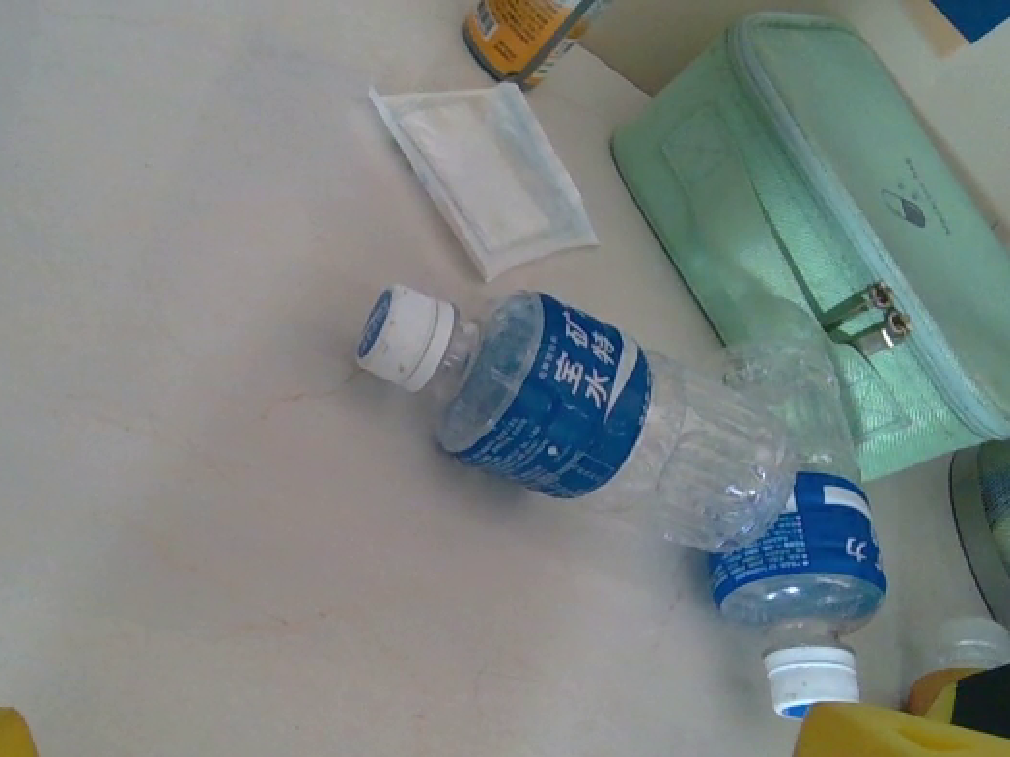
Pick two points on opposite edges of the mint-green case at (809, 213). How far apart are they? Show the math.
Real size: about 23.7 cm
Edges: (702, 55), (967, 447)
Apparent size = sqrt((967 - 702)^2 + (447 - 55)^2) = 473 px
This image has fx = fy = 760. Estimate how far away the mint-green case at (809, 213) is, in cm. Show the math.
Distance from the camera = focal length * real size / apparent size = 760 * 23.7 / 473 = 38.1 cm
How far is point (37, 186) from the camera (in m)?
0.229
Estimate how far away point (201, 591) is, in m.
0.208
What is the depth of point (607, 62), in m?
0.525
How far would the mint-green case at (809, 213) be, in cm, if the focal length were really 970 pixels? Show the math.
Distance from the camera = focal length * real size / apparent size = 970 * 23.7 / 473 = 48.6 cm
